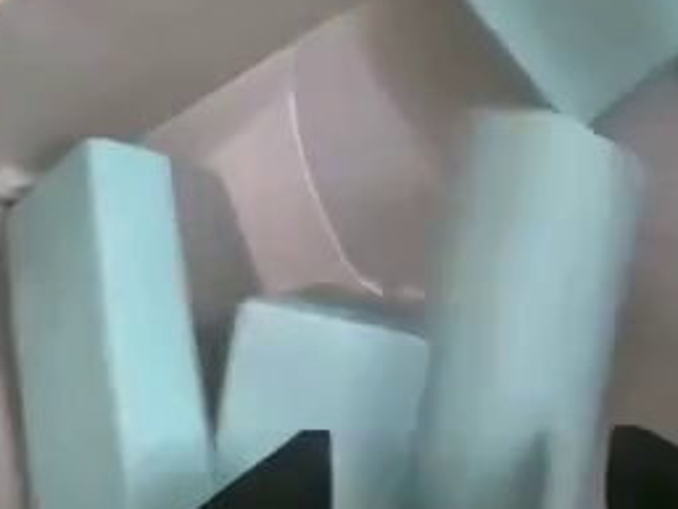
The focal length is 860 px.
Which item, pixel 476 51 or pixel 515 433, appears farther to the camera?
pixel 476 51

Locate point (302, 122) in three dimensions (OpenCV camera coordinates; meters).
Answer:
(-0.006, -0.023, 0.153)

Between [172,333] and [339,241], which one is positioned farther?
[339,241]

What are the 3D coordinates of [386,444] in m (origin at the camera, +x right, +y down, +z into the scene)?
(0.007, 0.027, 0.120)

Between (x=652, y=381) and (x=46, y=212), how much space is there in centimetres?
10.3

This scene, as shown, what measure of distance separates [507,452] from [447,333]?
1.8 cm

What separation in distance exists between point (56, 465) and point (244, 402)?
0.098ft

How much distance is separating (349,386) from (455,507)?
22mm

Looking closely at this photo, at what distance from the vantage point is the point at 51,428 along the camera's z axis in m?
0.129

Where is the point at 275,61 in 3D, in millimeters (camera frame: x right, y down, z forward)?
(-11, -33, 153)

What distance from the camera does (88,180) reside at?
130mm

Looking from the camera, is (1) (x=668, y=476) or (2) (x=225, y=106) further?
(2) (x=225, y=106)

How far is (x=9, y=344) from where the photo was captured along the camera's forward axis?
15.0cm

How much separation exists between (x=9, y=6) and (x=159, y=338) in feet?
0.156

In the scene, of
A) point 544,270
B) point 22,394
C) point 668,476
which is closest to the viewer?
point 668,476

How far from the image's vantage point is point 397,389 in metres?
0.119

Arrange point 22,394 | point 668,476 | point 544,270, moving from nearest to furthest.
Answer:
point 668,476 → point 544,270 → point 22,394

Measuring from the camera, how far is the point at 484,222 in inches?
4.57

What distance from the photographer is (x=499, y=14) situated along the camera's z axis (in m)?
0.130

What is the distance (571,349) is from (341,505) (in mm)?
39

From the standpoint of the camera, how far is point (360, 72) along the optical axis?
151 mm

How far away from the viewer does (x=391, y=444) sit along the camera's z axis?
4.70 inches

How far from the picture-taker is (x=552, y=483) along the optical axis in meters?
0.115
